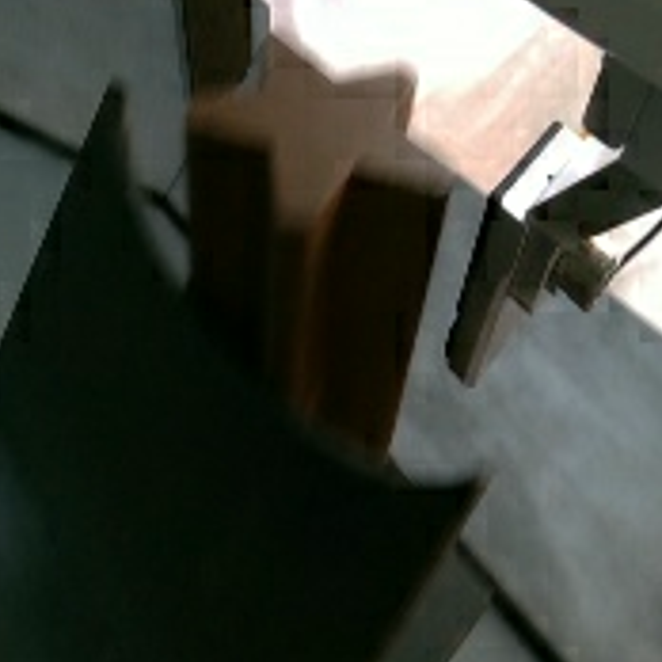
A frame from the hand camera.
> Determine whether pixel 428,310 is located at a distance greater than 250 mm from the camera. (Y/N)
Y
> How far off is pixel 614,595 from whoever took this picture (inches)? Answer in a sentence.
Relative to the camera, pixel 614,595 sits at a depth of 12.2 in.
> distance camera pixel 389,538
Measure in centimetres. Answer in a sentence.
The distance from the camera to pixel 389,538 is 10.2 cm.
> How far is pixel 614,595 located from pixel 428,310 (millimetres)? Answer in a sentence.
Pixel 614,595 and pixel 428,310 sit about 165 mm from each other.
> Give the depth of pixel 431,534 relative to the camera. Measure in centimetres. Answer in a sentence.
In this image, the depth of pixel 431,534 is roughly 9.9 cm.
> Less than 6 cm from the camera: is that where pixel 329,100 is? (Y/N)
N
